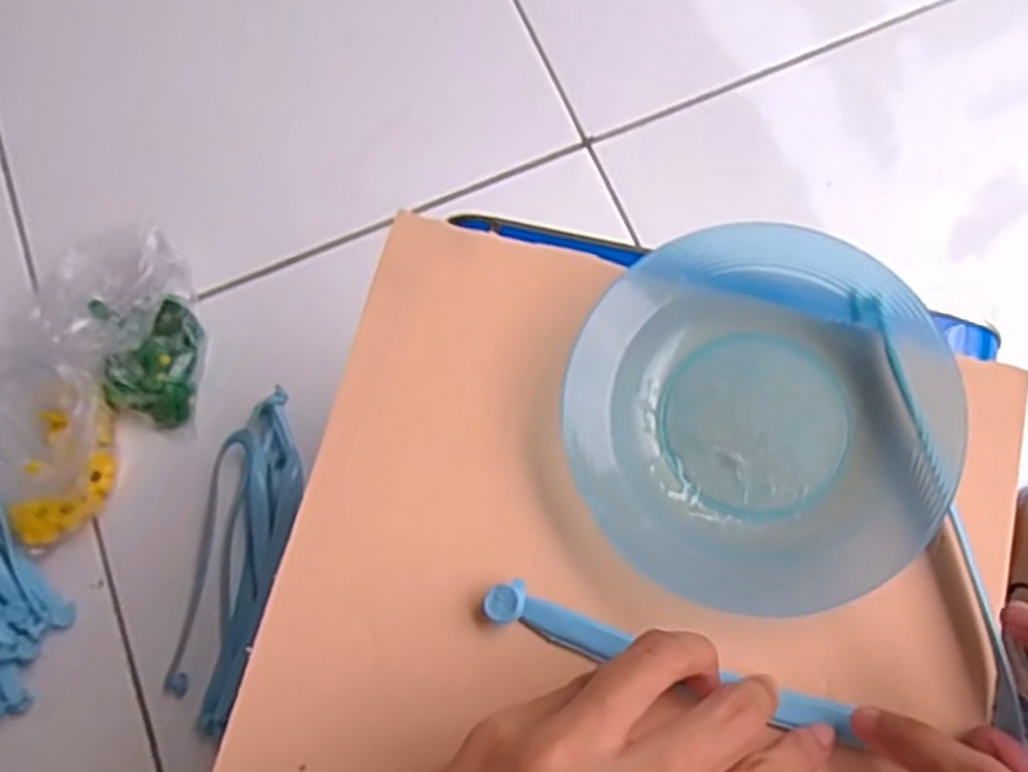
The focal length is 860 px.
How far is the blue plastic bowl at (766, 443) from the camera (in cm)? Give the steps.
Edge pixels: (562, 420), (967, 420)
Real size ~ 14.0 cm
Size in pixels = 967 - 562 = 405 px
Distance from the camera = focal length * real size / size in pixels = 860 * 14.0 / 405 = 29.7 cm
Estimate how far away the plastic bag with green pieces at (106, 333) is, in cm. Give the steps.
Edge pixels: (155, 227), (155, 428)
Real size ~ 13.4 cm
Size in pixels = 428 - 227 = 201 px
Distance from the camera = focal length * real size / size in pixels = 860 * 13.4 / 201 = 57.3 cm
